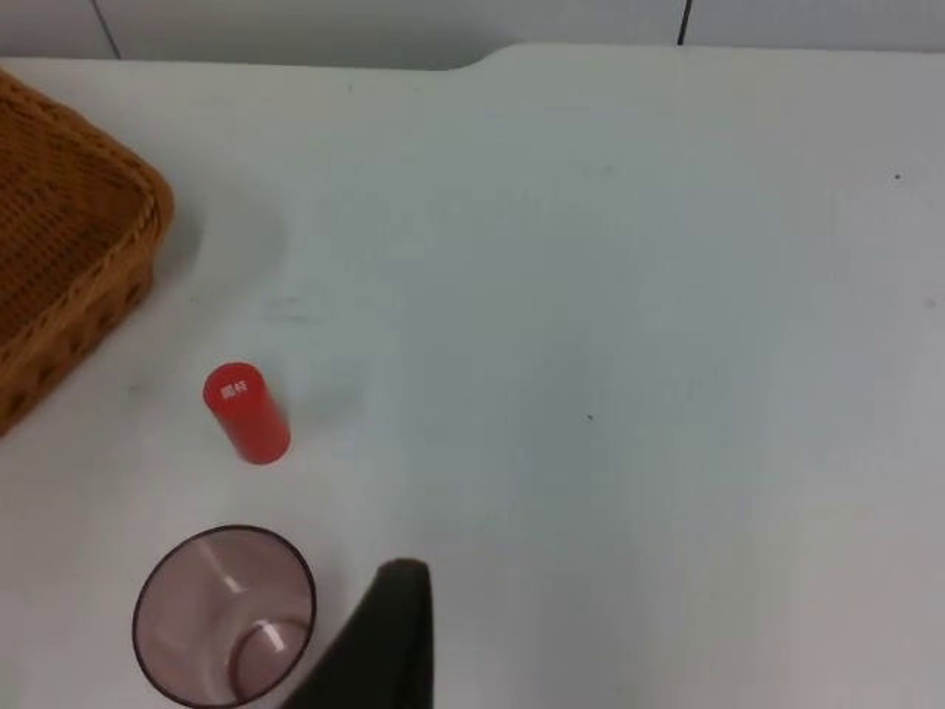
teleop here, will the red cylinder near [244, 411] fit between the pads at 1 cm open?
No.
